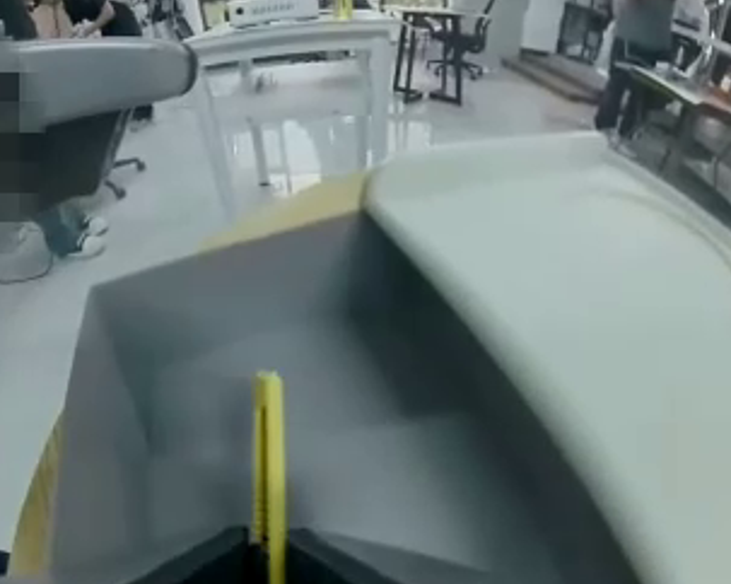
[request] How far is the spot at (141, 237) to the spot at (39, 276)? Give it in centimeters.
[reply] About 59.1 cm.
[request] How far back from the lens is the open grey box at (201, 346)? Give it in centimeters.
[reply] Its depth is about 15.6 cm.
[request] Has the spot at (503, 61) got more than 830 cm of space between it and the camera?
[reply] no
